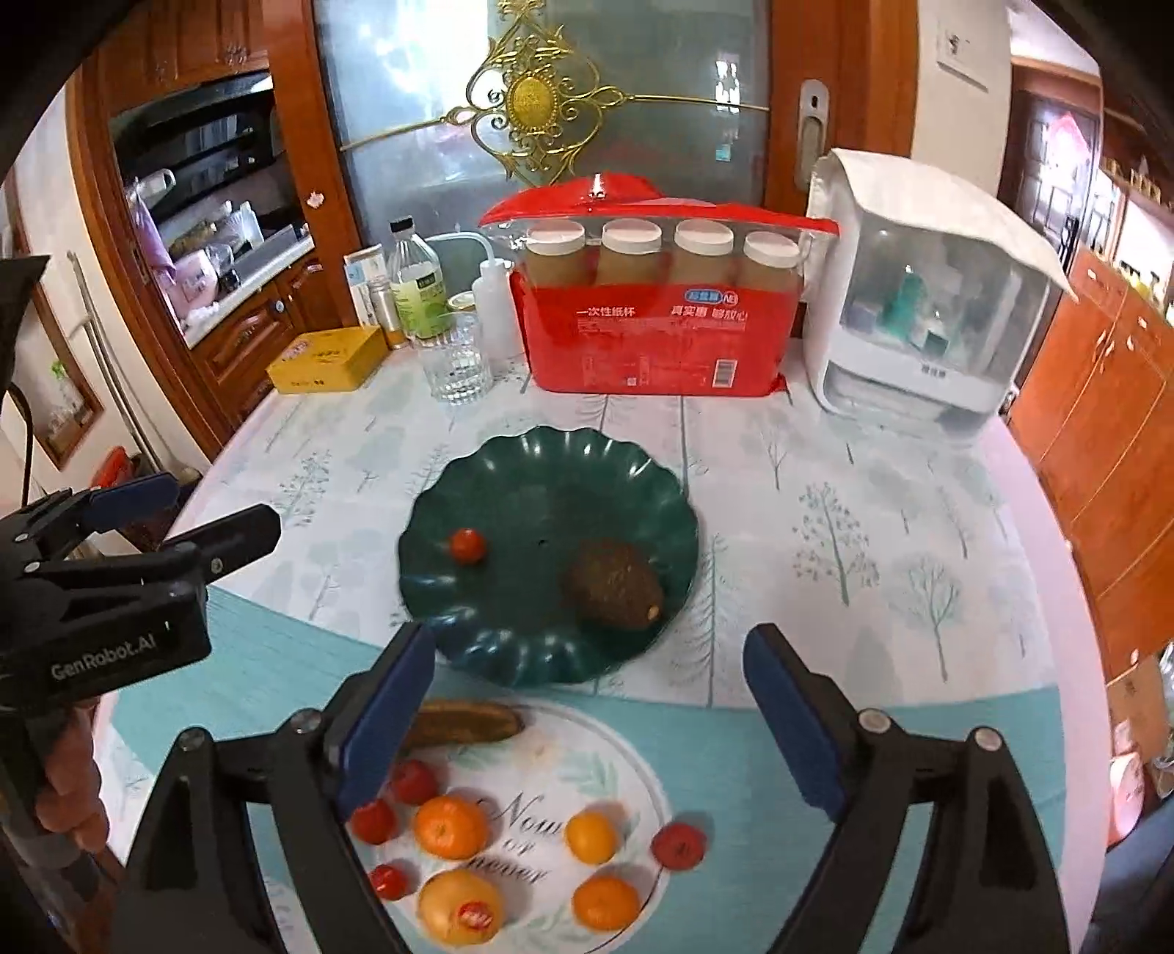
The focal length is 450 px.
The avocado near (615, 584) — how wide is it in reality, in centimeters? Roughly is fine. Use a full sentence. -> The real width of the avocado near (615, 584) is roughly 7 centimeters.
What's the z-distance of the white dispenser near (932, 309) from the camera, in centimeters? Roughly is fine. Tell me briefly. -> The white dispenser near (932, 309) sits 33 centimeters from the camera.
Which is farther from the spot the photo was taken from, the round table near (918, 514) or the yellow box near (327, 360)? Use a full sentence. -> Of the round table near (918, 514) and the yellow box near (327, 360), the more remote from the camera is the yellow box.
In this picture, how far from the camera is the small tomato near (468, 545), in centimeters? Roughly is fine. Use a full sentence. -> The distance from the camera to the small tomato near (468, 545) is 34 centimeters.
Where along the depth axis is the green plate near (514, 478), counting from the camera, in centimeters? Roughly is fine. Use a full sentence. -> The distance from the camera to the green plate near (514, 478) is 41 centimeters.
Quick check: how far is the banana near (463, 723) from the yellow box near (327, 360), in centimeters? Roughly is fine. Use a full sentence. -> The direct distance between the banana near (463, 723) and the yellow box near (327, 360) works out to 52 centimeters.
